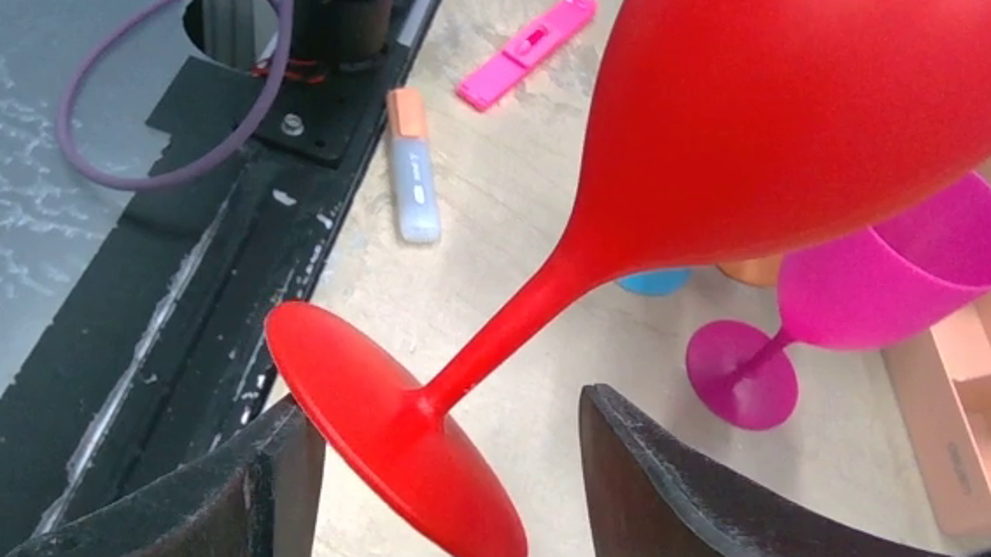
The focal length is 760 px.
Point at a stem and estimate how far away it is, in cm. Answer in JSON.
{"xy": [557, 284], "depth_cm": 15.3}
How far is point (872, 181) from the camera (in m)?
0.13
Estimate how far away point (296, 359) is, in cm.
14.0
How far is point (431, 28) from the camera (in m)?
0.57
